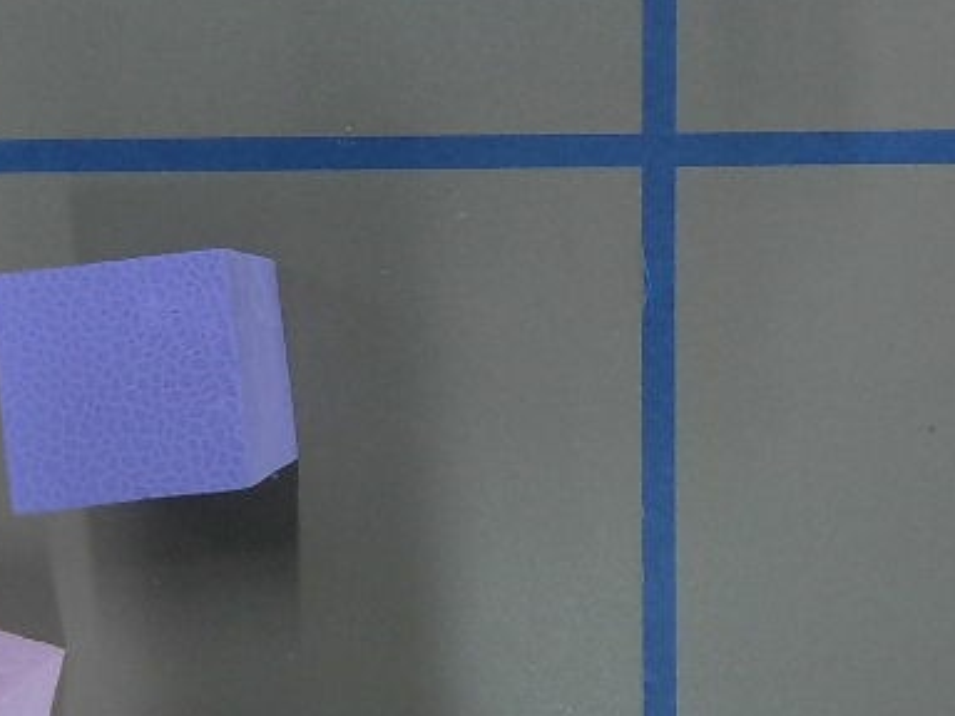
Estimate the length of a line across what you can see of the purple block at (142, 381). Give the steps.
True size ≈ 5.9 cm
Endpoints: (129, 261), (156, 496)
Size in the image = √((156 - 129)² + (496 - 261)²) = 237 px
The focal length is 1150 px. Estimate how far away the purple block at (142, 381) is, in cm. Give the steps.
Distance = focal length × true size / size in the image = 1150 × 5.9 / 237 = 28.6 cm
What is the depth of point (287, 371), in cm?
34.4
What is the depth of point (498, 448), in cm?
34.5
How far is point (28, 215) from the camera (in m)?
0.347
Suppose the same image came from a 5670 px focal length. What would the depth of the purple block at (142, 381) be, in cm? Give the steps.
Distance = focal length × true size / size in the image = 5670 × 5.9 / 237 = 141.2 cm
